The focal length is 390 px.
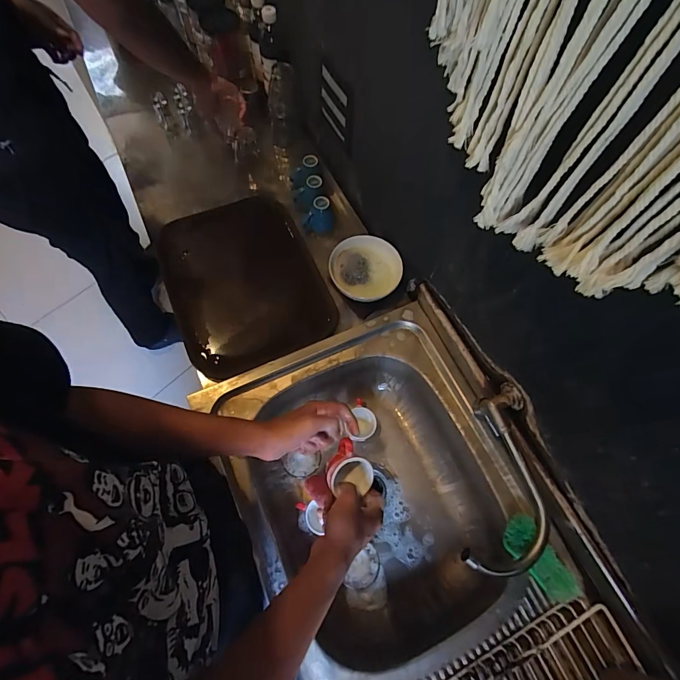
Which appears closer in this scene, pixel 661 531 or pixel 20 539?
pixel 20 539

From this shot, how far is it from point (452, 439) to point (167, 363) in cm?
123.9

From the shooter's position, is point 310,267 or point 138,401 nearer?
point 138,401

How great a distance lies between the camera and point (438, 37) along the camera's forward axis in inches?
14.59

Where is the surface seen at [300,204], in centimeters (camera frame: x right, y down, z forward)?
(-9.1, -31.6, 90.0)

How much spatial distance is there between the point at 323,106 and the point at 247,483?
30.78 inches

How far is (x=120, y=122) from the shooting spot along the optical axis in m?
1.016

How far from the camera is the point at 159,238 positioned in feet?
2.847

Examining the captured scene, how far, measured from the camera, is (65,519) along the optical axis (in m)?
0.218

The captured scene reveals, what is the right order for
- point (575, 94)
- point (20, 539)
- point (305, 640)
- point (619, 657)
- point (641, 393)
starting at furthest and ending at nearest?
point (619, 657)
point (641, 393)
point (305, 640)
point (575, 94)
point (20, 539)

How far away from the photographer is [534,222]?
0.369 metres

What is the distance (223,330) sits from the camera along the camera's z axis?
994 millimetres

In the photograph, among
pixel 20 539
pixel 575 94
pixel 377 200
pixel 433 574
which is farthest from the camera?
pixel 377 200

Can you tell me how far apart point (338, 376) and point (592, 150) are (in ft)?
1.864

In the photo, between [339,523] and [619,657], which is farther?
[619,657]

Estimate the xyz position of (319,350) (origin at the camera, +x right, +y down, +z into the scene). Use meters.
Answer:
(-0.040, 0.021, 0.752)

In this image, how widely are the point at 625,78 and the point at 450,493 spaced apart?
2.308 feet

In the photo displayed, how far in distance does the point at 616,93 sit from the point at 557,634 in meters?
0.684

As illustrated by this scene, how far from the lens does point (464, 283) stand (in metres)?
0.653

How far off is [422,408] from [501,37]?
0.639 metres

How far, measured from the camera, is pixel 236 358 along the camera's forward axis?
746 millimetres

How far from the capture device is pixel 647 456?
424 mm

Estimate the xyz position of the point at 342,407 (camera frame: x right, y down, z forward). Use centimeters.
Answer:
(0.4, 9.9, 56.4)
